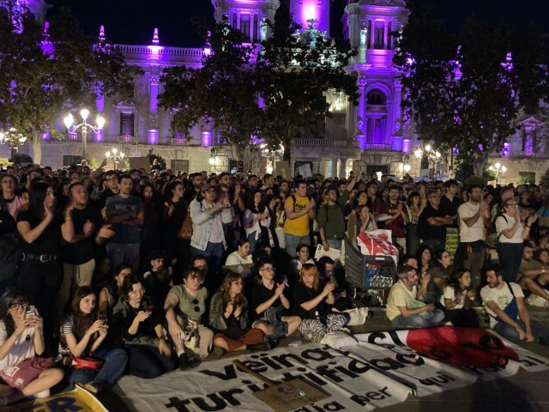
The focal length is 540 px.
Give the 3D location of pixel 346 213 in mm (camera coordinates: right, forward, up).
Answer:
(1419, 10472, -143)

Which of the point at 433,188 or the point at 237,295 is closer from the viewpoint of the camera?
the point at 237,295

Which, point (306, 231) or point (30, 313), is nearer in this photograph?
point (30, 313)

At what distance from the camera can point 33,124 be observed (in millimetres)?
27274

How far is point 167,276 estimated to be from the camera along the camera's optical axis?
7.25 metres

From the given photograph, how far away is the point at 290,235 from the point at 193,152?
36.3 meters

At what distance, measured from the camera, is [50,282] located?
243 inches

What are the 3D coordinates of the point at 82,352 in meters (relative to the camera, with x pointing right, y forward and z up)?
(-2.00, 5.58, -1.52)

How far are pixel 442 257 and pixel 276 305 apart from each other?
10.3 ft

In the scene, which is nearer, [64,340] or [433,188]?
[64,340]

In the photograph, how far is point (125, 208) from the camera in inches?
302

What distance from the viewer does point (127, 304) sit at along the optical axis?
608 centimetres

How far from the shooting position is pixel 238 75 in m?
26.8

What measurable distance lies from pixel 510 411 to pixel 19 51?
88.1 ft

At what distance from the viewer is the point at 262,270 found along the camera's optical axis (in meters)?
7.13

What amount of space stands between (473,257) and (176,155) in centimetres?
3770

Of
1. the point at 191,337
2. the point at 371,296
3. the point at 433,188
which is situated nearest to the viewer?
the point at 191,337

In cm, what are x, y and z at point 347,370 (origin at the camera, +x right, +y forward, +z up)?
(81, 593, -182)

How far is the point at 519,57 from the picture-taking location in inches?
1126

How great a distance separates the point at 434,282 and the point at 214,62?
20.9m

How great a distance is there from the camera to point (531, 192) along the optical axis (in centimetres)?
1353

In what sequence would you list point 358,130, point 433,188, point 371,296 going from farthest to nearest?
1. point 358,130
2. point 433,188
3. point 371,296

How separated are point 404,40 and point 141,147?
23.5 m
